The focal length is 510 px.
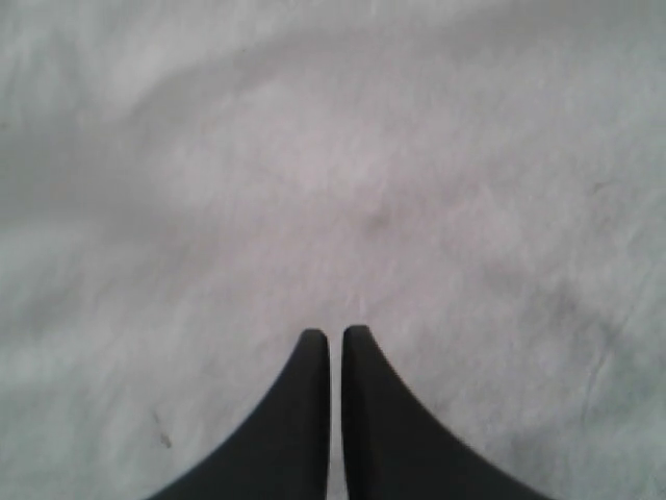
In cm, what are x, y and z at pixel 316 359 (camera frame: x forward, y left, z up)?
(9.9, 0.3, -2.5)

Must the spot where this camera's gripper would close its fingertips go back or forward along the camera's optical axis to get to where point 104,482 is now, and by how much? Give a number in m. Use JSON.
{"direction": "forward", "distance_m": 0.059}

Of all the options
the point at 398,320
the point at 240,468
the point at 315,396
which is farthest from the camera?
the point at 398,320

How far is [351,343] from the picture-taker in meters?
0.107

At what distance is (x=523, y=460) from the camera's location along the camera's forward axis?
132 millimetres

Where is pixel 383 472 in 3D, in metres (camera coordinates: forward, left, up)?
(0.064, -0.007, -0.030)

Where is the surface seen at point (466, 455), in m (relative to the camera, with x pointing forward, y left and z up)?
(0.069, -0.018, -0.031)

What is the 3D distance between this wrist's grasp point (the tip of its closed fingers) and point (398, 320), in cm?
2.9

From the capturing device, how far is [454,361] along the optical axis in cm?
13.7

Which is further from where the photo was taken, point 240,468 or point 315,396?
point 315,396

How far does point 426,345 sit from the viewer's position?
140 millimetres

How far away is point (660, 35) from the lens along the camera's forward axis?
118mm

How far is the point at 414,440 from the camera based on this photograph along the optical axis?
0.073m

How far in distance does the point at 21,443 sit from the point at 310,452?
0.173 m

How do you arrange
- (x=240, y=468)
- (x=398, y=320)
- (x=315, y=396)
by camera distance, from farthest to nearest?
1. (x=398, y=320)
2. (x=315, y=396)
3. (x=240, y=468)

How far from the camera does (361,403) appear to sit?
0.084 meters

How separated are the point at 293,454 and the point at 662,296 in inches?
3.86

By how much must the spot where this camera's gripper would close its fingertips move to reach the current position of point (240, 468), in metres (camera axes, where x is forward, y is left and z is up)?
(-0.054, 0.013, 0.003)

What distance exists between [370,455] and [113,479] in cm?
14.6

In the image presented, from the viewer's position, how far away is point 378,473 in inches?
2.54

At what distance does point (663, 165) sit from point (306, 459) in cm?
10.5

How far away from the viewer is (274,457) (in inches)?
2.71

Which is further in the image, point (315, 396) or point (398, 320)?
point (398, 320)

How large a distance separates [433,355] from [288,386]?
0.061 metres
